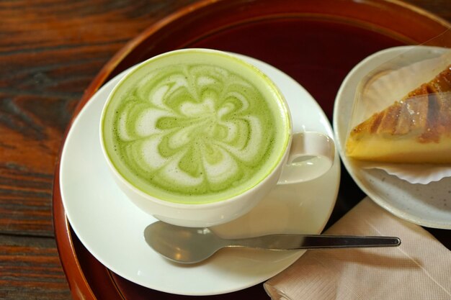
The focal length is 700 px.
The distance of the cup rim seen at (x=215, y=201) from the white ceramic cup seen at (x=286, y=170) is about 0.060m.
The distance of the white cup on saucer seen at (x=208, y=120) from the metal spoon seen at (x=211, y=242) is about 0.065m.
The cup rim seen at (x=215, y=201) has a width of 0.093m.
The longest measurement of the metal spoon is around 0.133m.
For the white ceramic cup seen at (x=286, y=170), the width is 0.112m.
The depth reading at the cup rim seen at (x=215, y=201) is 0.339m.
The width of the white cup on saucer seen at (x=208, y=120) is 0.091m.
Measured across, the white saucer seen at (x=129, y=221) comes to 0.145m.
